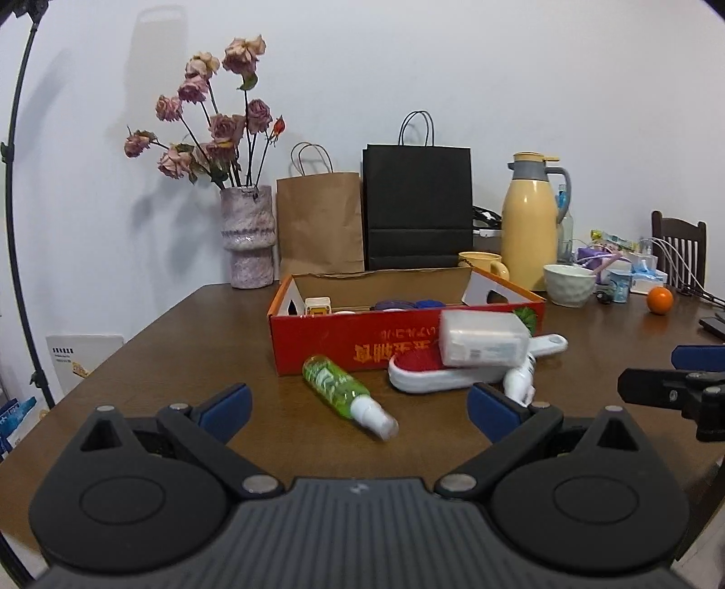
The scene depth at the yellow jug at (530,231) is 66 centimeters.
As the crow flies, the black bag at (417,206) to the brown bag at (320,222) is 23 centimeters.
The white spray bottle at (519,381) lies at a distance from the red cardboard box at (363,338) of about 17 centimeters.
The white-and-red lint brush at (422,372) and the green spray bottle at (342,390) are 8 centimeters apart.
